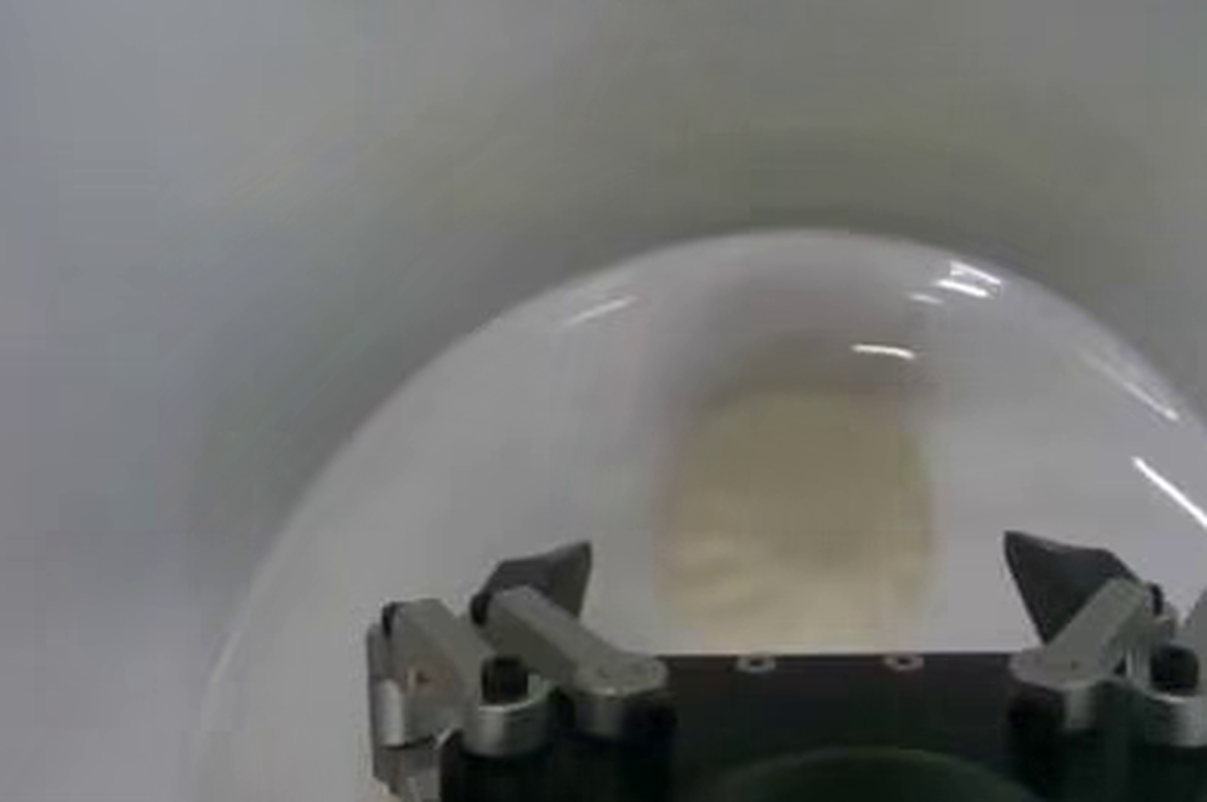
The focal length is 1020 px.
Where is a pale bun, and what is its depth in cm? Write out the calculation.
Pixel: (797, 507)
Edges: (665, 519), (930, 519)
Apparent size = 930 - 665 = 265 px
Physical size ≈ 7.8 cm
Distance = focal length * physical size / apparent size = 1020 * 7.8 / 265 = 30.0 cm
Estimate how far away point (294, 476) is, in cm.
27.2
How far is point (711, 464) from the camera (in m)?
0.285
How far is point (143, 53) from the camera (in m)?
0.266
